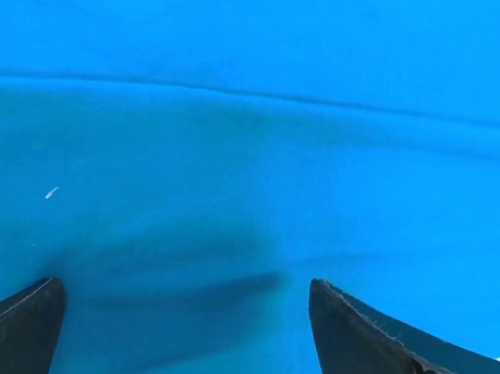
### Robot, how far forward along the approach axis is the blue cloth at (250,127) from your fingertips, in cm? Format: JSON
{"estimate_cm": 4.9}

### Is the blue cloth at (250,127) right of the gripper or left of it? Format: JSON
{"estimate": "right"}

